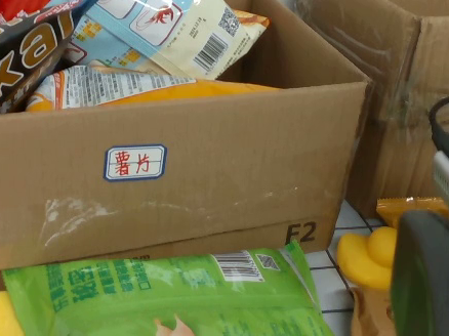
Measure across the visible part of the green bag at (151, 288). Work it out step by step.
Actual span ~ 19.7 cm
Opposite edges: (7, 288), (315, 288)
Span in the image = 315 - 7 = 308 px
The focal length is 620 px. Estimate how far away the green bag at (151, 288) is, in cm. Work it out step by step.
Distance = focal length * actual span / span in the image = 620 * 19.7 / 308 = 39.7 cm
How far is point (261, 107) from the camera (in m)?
0.39
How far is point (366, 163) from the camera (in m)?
0.50
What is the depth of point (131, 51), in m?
0.47
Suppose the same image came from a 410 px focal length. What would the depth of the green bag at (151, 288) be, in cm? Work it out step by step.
Distance = focal length * actual span / span in the image = 410 * 19.7 / 308 = 26.2 cm
